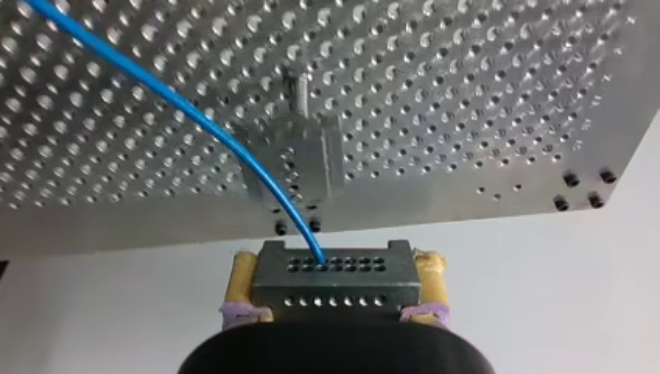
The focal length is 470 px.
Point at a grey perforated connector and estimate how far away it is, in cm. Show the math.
Pixel: (327, 299)
Opposite edges: (249, 280), (419, 280)
Apparent span = 419 - 249 = 170 px
Actual span ≈ 4.1 cm
Distance from the camera = focal length × actual span / apparent span = 470 × 4.1 / 170 = 11.3 cm
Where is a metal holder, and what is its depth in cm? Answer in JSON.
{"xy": [301, 159], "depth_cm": 34.6}
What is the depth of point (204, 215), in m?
0.387
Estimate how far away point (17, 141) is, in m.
0.319
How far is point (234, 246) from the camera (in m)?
0.434
